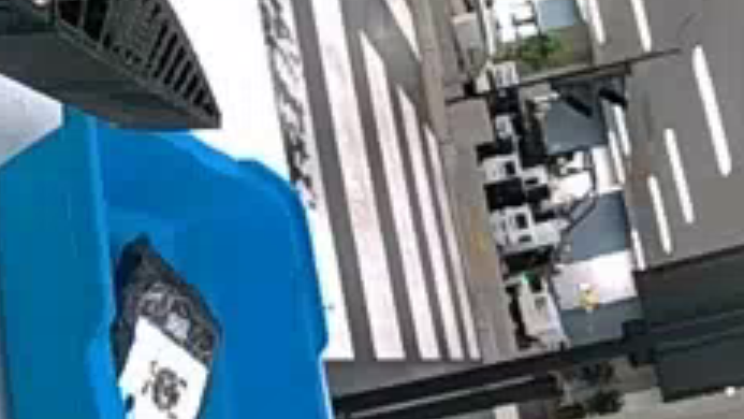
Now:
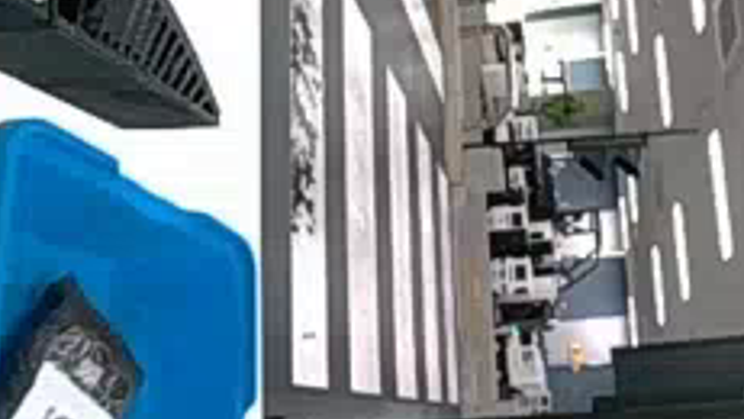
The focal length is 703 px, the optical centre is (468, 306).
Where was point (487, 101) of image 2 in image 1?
[463, 53]
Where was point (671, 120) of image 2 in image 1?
[651, 44]
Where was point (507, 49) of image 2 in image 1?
out of view
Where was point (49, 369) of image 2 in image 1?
[144, 324]
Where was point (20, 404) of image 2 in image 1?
[127, 358]
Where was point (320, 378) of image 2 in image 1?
[346, 349]
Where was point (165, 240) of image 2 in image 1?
[221, 193]
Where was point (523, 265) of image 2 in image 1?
[523, 214]
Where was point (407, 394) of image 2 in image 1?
[430, 356]
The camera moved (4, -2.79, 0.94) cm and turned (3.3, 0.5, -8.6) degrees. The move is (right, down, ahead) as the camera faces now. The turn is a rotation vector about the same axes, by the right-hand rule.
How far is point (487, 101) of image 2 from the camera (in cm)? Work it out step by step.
Same point in image 1: (463, 53)
Lens distortion: small
Without the rotation = (463, 53) rotated by (-3.3, -0.5, 8.6) degrees = (491, 99)
Disparity in x = 491 − 487 = 4 px, too small to triangulate
Depth by eye ≈ 815.2 cm
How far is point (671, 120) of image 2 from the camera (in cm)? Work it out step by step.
Same point in image 1: (651, 44)
Lens distortion: small
Without the rotation = (651, 44) rotated by (-3.3, -0.5, 8.6) degrees = (675, 119)
Disparity in x = 675 − 671 = 4 px, too small to triangulate
Depth by eye ≈ 775.9 cm
